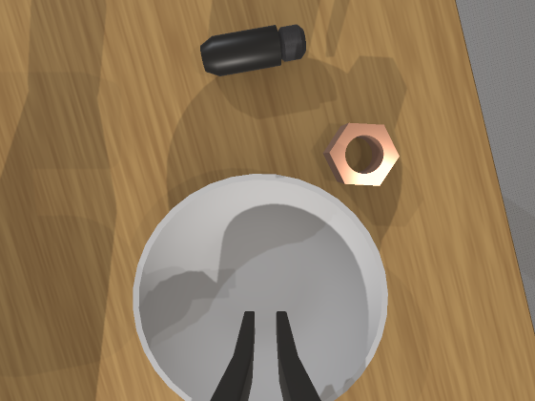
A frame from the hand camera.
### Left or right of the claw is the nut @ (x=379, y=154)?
right

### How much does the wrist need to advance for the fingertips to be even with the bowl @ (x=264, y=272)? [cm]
5.2

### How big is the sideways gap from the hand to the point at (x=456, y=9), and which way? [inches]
right by 4.3

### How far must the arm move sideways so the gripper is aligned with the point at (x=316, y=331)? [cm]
right by 2.9

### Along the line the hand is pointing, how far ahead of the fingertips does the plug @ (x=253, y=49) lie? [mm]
41

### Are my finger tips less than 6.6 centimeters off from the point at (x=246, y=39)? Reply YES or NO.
NO.

